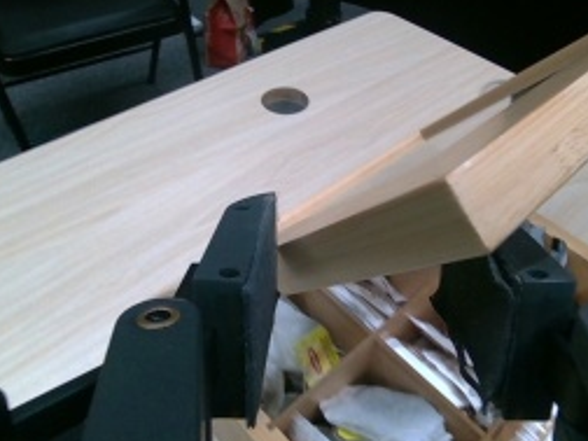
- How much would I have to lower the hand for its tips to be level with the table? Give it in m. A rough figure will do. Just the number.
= 0.22
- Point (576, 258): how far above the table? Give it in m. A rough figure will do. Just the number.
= 0.07
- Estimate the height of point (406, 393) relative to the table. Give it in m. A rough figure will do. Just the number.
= 0.06
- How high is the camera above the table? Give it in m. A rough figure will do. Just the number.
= 0.30
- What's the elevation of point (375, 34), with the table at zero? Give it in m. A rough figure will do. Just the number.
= 0.00
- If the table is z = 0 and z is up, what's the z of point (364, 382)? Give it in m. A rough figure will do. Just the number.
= 0.04
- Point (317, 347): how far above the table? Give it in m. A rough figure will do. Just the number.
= 0.06
